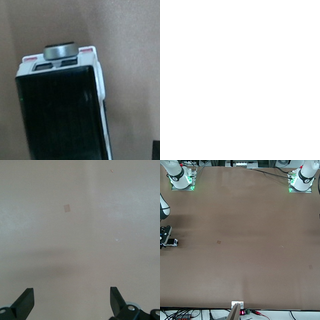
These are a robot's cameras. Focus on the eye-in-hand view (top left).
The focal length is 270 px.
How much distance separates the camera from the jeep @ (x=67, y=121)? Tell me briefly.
The jeep @ (x=67, y=121) has a depth from the camera of 14.1 cm.
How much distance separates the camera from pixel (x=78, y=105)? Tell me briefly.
Pixel (x=78, y=105) has a depth from the camera of 13.9 cm.
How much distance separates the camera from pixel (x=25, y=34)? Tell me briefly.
Pixel (x=25, y=34) has a depth from the camera of 18.7 cm.
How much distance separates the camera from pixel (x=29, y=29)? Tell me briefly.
Pixel (x=29, y=29) has a depth from the camera of 18.6 cm.
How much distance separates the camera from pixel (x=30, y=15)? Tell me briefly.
Pixel (x=30, y=15) has a depth from the camera of 18.4 cm.
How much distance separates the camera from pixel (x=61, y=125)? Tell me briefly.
Pixel (x=61, y=125) has a depth from the camera of 14.2 cm.
